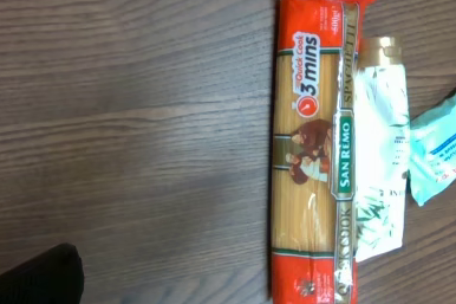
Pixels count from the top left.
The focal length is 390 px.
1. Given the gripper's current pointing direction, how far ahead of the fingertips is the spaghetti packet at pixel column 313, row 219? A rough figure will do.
around 20 centimetres
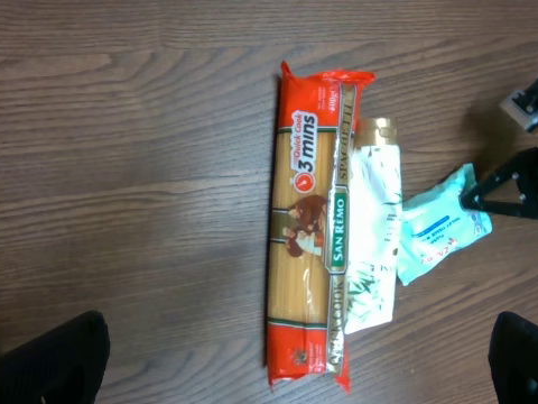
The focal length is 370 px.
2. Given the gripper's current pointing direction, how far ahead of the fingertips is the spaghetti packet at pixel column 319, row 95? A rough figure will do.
around 27 centimetres
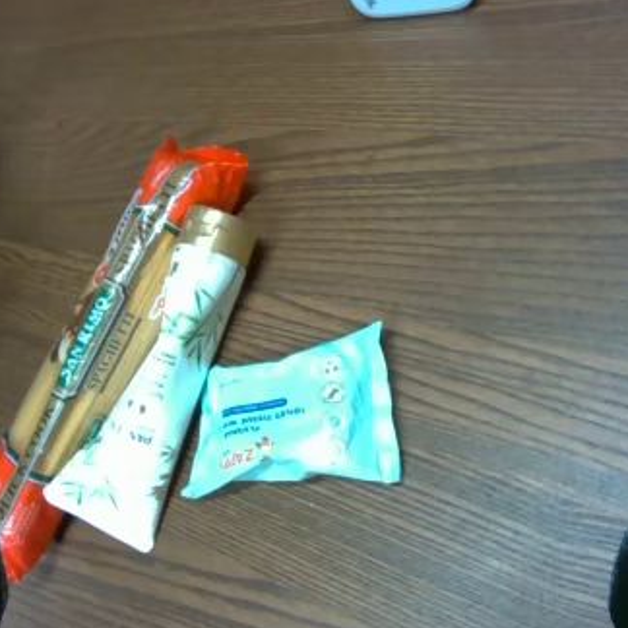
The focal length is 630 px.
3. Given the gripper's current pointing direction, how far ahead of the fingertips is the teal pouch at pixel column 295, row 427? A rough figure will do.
around 21 centimetres
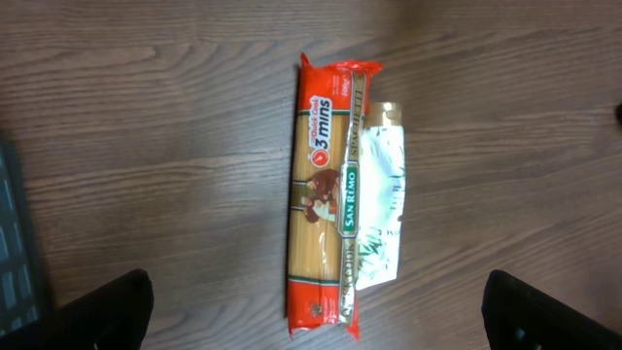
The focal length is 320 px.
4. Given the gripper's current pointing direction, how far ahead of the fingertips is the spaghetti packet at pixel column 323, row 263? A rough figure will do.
around 19 centimetres
